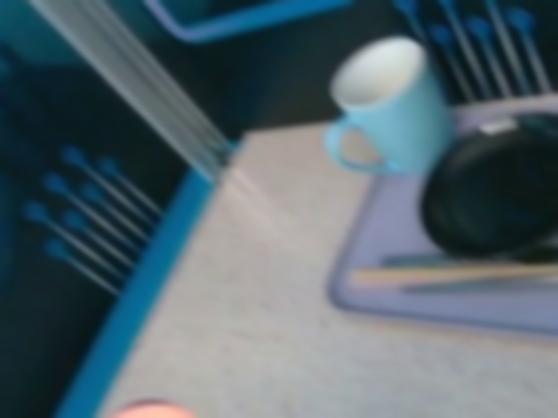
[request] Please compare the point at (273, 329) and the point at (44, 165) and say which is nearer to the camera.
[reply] point at (273, 329)
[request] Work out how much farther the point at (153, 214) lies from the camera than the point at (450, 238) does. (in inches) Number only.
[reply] 11.8
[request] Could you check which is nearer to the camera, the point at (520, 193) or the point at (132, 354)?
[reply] point at (520, 193)
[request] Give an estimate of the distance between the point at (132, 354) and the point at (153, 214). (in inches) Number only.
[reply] 7.7
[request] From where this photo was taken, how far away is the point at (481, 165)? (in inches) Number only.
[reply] 22.4
